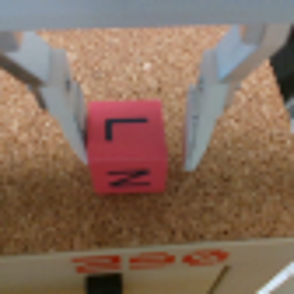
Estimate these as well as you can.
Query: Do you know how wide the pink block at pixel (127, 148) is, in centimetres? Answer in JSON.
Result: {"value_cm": 3.7}
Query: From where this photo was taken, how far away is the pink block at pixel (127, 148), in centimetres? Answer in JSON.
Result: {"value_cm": 17.7}
